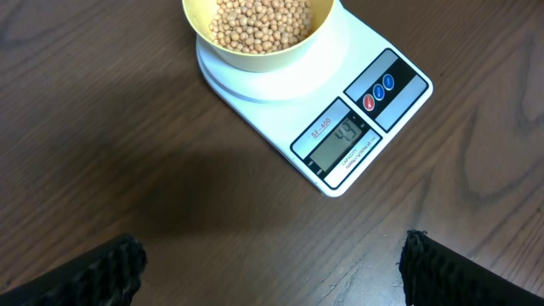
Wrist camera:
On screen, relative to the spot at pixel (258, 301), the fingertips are higher.
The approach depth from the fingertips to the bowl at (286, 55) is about 143 millimeters.
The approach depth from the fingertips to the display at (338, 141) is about 155 millimeters.
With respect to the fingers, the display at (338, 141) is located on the right.
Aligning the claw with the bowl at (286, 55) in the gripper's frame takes 8 millimeters right and 48 millimeters up.
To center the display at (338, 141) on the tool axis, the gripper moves 57 millimeters right and 26 millimeters down.
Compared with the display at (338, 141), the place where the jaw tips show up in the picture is lower.
